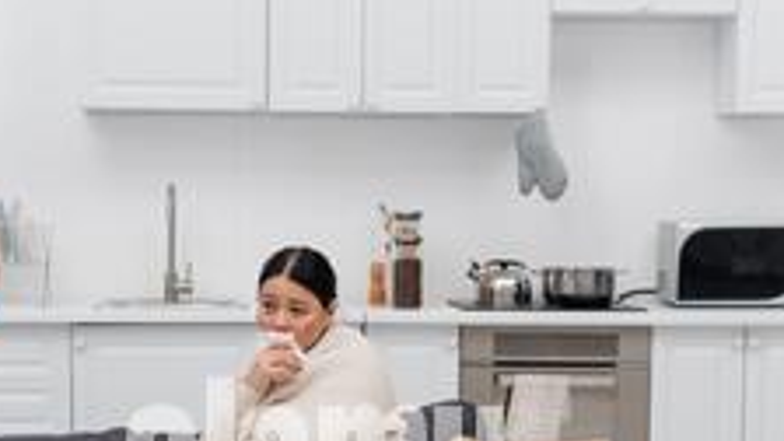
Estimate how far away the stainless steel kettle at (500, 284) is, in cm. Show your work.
Edge pixels: (468, 277), (533, 277)
Actual size ≈ 20.1 cm
Size in the image = 533 - 468 = 65 px
Focal length ≈ 2220 px
Distance from the camera = focal length · actual size / size in the image = 2220 · 20.1 / 65 = 686.5 cm
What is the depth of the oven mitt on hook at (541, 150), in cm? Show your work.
Edge pixels: (537, 110), (546, 200)
Actual size ≈ 28.1 cm
Size in the image = √((546 - 537)² + (200 - 110)²) = 90 px
Distance from the camera = focal length · actual size / size in the image = 2220 · 28.1 / 90 = 693.1 cm
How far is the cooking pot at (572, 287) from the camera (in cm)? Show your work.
Edge pixels: (540, 285), (616, 285)
Actual size ≈ 23.2 cm
Size in the image = 616 - 540 = 76 px
Distance from the camera = focal length · actual size / size in the image = 2220 · 23.2 / 76 = 677.7 cm
